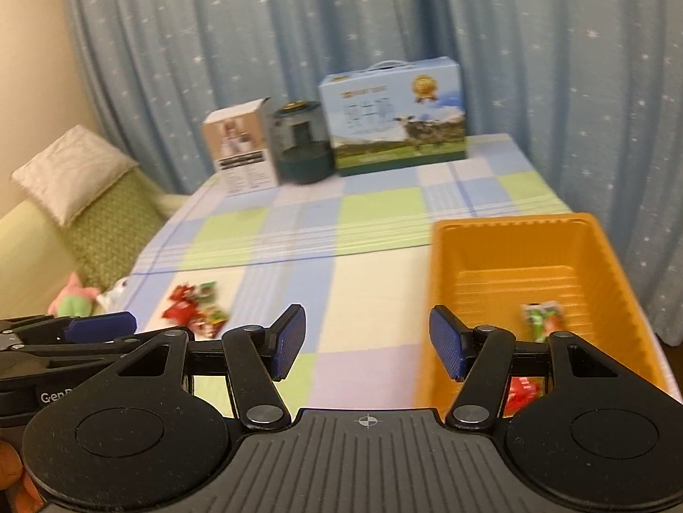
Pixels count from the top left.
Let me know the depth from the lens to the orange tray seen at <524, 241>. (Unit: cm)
42.1
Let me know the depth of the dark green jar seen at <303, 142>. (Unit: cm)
72.3
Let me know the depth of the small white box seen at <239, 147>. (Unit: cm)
72.7
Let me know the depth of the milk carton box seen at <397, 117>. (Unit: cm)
68.5
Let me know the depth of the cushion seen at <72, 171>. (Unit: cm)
99.9
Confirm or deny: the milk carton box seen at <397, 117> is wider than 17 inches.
no
